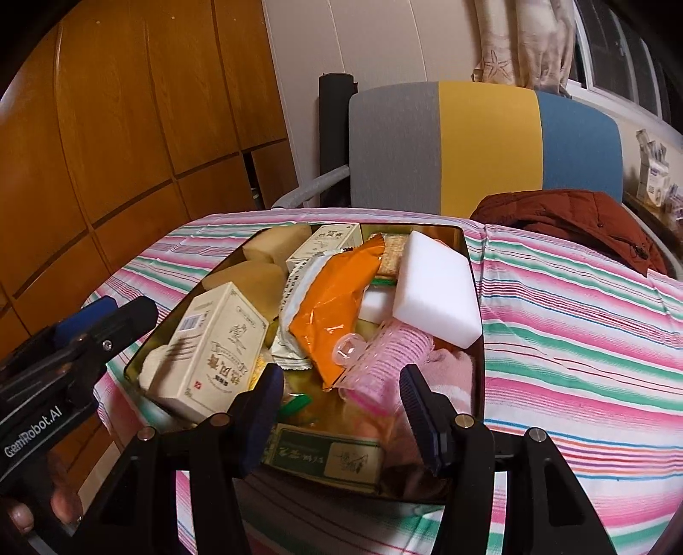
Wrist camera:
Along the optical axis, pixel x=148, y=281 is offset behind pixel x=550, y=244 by 13 centimetres.
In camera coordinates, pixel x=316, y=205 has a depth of 127 centimetres.
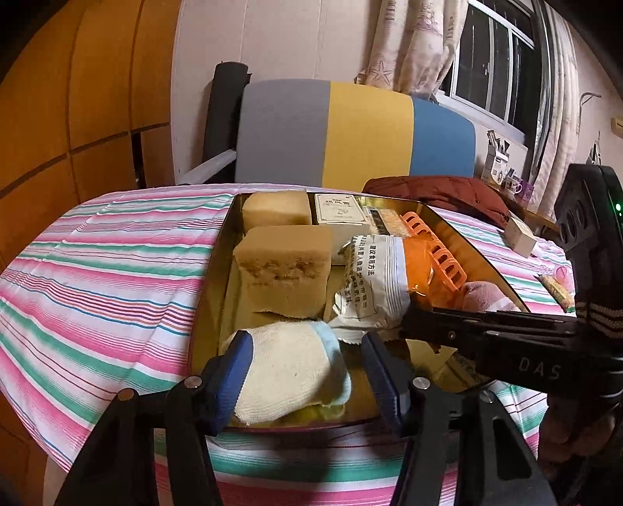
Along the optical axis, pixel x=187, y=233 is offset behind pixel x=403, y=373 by 23 centimetres.
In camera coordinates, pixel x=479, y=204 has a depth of 48 centimetres.
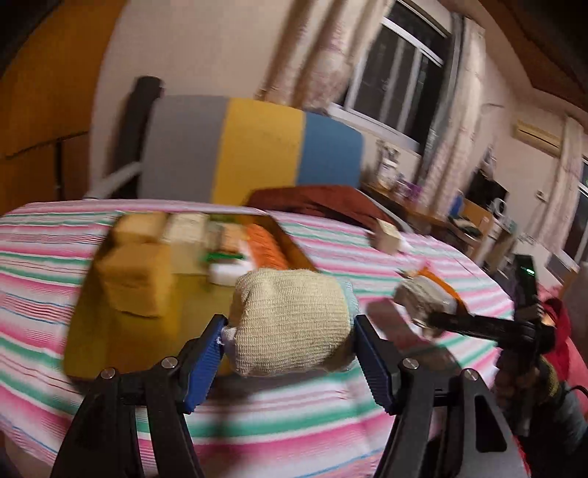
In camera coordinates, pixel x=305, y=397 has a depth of 18 centimetres.
